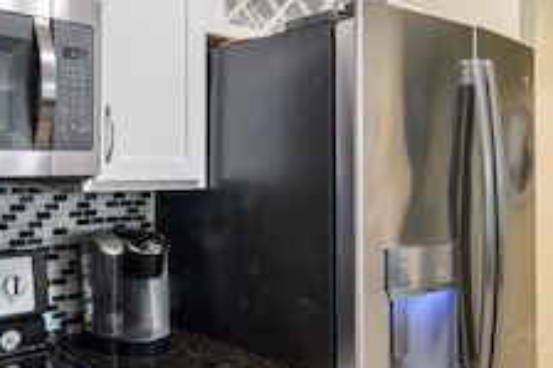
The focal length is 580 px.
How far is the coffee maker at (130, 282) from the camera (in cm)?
165.1
